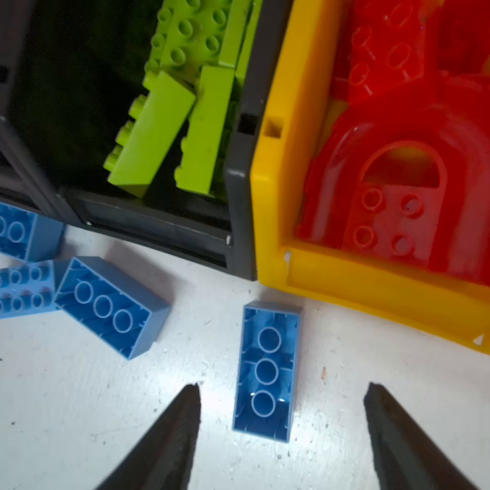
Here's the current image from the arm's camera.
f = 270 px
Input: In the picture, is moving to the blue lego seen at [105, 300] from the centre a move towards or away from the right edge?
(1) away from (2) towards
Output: 1
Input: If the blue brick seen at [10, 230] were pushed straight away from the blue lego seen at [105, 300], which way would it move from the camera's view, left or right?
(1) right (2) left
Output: 2
